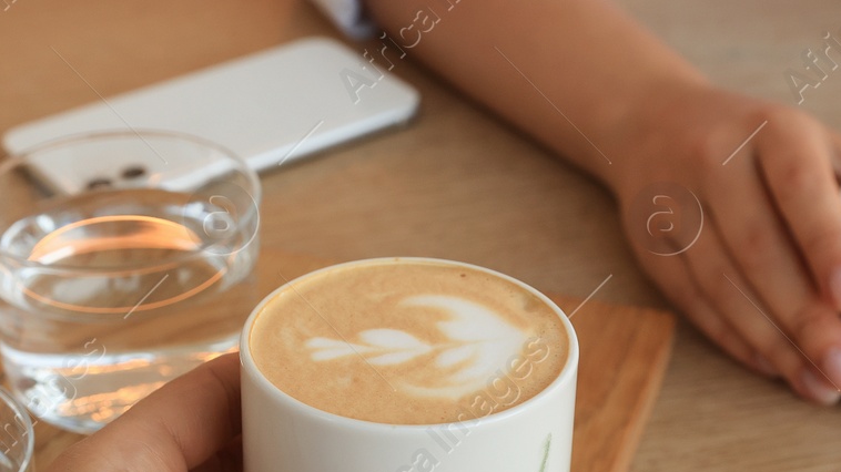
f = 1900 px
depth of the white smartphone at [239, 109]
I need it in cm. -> Approximately 68.7 centimetres
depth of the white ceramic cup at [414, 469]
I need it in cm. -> Approximately 41.0 centimetres
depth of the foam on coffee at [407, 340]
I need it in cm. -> Approximately 44.1 centimetres
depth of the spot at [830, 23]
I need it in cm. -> Approximately 76.3 centimetres
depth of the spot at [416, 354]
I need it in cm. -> Approximately 43.7 centimetres
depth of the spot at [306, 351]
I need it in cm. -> Approximately 43.7 centimetres
